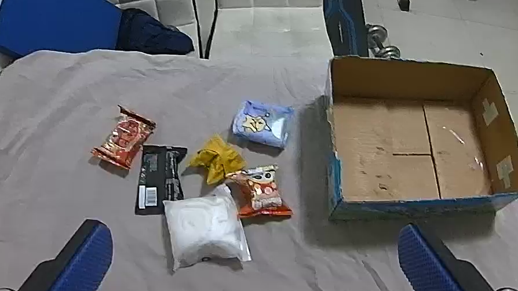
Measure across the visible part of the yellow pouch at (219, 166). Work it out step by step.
Actual size: about 6.7 cm
Edges: (200, 148), (230, 177)
Size in pixels = sqrt((230 - 200)^2 + (177 - 148)^2) = 42 px
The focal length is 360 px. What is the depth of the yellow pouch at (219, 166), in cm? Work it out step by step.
Distance from the camera = focal length * actual size / size in pixels = 360 * 6.7 / 42 = 57.4 cm
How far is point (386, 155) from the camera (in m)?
0.602
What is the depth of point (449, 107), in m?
0.649
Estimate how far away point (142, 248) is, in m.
0.516
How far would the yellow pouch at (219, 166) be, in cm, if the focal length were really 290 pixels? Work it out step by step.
Distance from the camera = focal length * actual size / size in pixels = 290 * 6.7 / 42 = 46.3 cm
